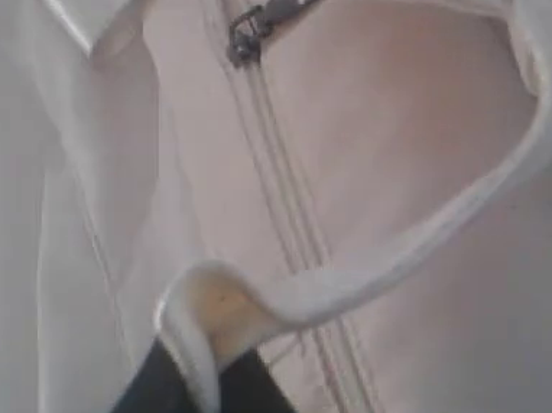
Next: point 205,348 or point 31,205, which is closer to the camera? Point 205,348.
Please determine whether point 148,98 is closer to the camera than point 292,33. No.
Estimate depth: point 226,18. No need to be exact. ~9 in.
Is point 129,192 at a shallower depth than point 255,367? No.
